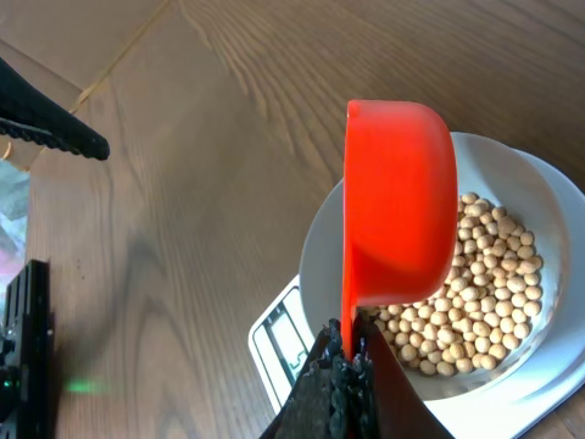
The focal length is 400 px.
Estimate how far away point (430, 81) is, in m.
0.317
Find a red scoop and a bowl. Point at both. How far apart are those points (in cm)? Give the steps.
Red scoop: at (400, 162), depth ≈ 9.3 cm
Bowl: at (495, 174), depth ≈ 18.1 cm
Offset in the image plane ≈ 5.8 cm
Depth offset = 18.1 - 9.3 = 8.8 cm
Straight-line distance = √(offset in the image plane² + depth offset²) = √(5.8² + 8.8²) = 10.5 cm
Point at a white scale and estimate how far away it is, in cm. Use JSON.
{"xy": [503, 409], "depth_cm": 18.1}
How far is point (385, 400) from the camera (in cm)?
6.3
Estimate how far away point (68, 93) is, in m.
0.763
